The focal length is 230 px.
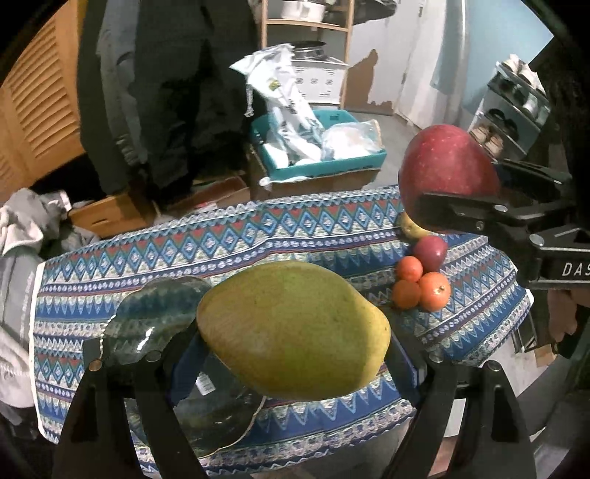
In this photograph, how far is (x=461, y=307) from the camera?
0.33m

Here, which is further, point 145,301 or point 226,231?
point 226,231

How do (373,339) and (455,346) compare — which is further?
(455,346)

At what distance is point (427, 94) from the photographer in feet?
3.97

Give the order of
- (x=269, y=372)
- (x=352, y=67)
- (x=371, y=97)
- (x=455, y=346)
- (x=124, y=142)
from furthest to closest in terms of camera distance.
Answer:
(x=371, y=97)
(x=352, y=67)
(x=124, y=142)
(x=455, y=346)
(x=269, y=372)

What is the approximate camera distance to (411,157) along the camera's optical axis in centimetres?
10.5

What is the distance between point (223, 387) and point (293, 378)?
9.61 inches

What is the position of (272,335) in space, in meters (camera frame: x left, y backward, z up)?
(0.007, -0.069, -0.028)

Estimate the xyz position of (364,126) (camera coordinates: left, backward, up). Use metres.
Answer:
(-0.188, -0.519, 0.326)

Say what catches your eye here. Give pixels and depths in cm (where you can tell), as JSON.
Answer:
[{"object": "mango", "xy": [293, 330], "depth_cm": 6.9}, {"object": "glass bowl", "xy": [155, 313]}]

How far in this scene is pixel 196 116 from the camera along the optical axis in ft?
1.58

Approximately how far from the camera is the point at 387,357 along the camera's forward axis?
85 millimetres

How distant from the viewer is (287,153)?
1.867 ft

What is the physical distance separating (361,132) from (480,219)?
574 mm

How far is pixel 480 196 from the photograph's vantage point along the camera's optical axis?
0.09 metres

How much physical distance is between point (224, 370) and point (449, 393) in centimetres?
27.8

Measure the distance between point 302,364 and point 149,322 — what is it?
31.6 cm

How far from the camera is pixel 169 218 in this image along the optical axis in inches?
31.00
